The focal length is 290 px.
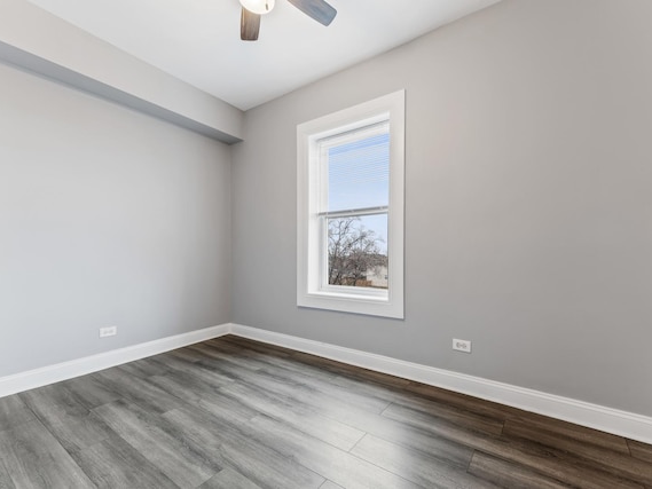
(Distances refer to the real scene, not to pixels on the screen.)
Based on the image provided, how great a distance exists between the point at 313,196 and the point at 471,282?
1846mm

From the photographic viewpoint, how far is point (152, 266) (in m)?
3.15

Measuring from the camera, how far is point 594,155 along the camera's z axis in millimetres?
1707

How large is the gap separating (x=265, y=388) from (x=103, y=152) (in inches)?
103

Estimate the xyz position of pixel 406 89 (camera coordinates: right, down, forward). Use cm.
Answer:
(70, -134, 246)

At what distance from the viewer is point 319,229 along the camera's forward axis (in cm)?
327

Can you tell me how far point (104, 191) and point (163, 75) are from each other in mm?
1296

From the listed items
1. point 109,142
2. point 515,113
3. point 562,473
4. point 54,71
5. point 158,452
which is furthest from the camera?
point 109,142

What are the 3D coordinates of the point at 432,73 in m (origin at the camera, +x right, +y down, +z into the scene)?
(0.88, -1.41, 2.33)

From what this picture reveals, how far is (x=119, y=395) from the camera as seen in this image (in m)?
2.23

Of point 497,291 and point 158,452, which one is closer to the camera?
point 158,452

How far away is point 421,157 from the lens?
239 centimetres

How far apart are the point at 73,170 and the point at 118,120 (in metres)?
0.65

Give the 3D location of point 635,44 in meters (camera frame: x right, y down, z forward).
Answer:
(1.81, -1.17, 1.60)

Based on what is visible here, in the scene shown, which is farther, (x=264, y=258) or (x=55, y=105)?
(x=264, y=258)

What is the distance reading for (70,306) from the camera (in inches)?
102

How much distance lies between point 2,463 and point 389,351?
244 cm

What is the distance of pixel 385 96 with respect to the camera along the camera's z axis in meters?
2.56

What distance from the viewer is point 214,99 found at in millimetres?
3426

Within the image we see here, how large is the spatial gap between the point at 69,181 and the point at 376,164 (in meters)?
2.76

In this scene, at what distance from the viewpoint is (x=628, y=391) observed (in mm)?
1606

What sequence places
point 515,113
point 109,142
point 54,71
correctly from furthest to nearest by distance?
point 109,142, point 54,71, point 515,113

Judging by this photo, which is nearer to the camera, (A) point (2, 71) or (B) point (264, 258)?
(A) point (2, 71)
